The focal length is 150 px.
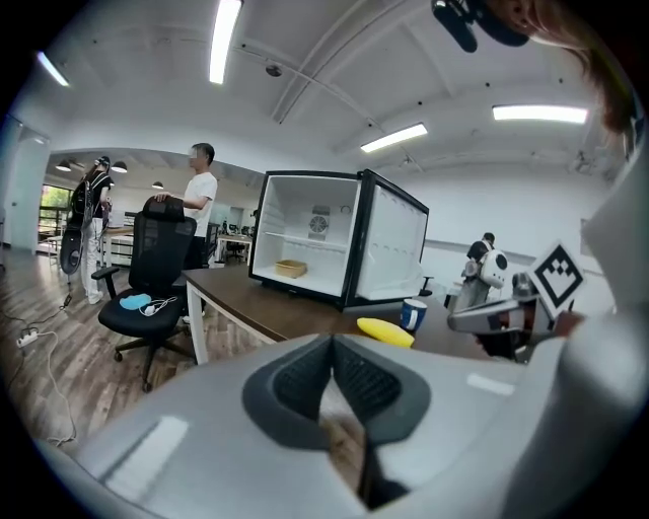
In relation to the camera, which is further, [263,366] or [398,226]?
[398,226]

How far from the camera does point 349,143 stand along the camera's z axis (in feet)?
10.45

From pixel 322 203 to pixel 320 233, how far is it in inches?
5.99

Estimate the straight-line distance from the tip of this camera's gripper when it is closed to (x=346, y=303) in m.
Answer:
0.40

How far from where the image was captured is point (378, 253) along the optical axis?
531 mm

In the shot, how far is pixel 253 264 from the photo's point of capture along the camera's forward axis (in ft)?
1.99

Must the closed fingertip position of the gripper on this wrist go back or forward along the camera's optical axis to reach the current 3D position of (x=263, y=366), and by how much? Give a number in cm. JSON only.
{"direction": "back", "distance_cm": 4.8}

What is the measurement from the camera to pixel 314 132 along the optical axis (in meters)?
3.02

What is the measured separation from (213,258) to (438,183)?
5.66 metres

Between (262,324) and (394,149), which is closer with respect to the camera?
(262,324)

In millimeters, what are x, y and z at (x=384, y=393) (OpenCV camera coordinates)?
(28, 65, 56)

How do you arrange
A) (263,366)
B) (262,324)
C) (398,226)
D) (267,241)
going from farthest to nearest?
(267,241) > (398,226) > (262,324) > (263,366)

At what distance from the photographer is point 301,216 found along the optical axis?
76.9cm

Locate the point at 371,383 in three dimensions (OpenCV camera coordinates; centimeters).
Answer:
(2.3, 6.6, 6.5)

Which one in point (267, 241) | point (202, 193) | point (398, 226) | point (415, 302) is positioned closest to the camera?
point (415, 302)

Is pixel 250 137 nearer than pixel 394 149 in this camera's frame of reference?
Yes

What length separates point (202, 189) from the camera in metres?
1.07

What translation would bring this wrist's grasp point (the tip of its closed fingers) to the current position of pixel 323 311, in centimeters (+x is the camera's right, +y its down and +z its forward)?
(-1.7, 12.6, 38.5)

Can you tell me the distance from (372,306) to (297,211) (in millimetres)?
587

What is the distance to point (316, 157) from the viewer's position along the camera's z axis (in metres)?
3.36

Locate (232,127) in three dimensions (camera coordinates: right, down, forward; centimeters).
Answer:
(-185.7, -259.7, 218.2)

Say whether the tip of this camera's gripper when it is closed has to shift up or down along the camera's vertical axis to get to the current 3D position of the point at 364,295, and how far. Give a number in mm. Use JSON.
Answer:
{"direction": "down", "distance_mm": 67}

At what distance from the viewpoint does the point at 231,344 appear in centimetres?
112.0

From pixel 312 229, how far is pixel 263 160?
118.01 inches

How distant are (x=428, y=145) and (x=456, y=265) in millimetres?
2501

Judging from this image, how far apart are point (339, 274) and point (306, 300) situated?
9.22 inches

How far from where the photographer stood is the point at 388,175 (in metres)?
3.93
